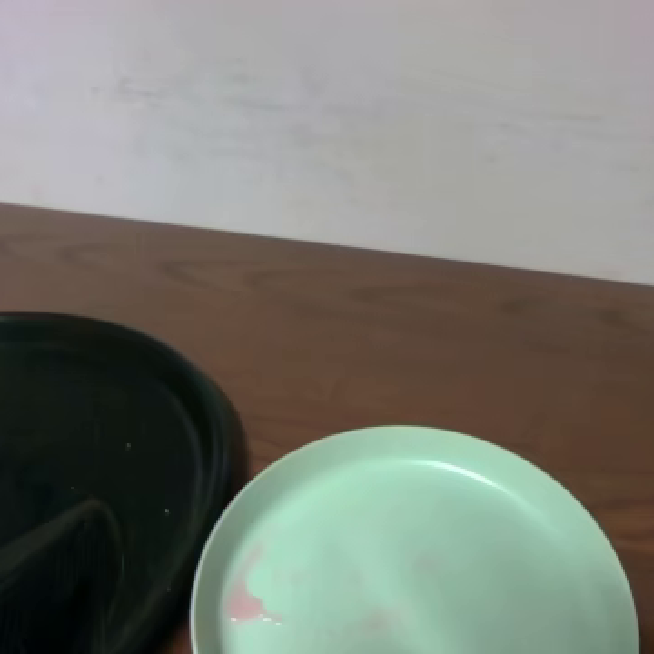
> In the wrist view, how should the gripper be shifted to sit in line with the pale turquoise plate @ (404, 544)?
0.5cm to the right, then 14.8cm down.
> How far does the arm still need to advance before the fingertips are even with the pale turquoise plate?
Around 14.8cm.
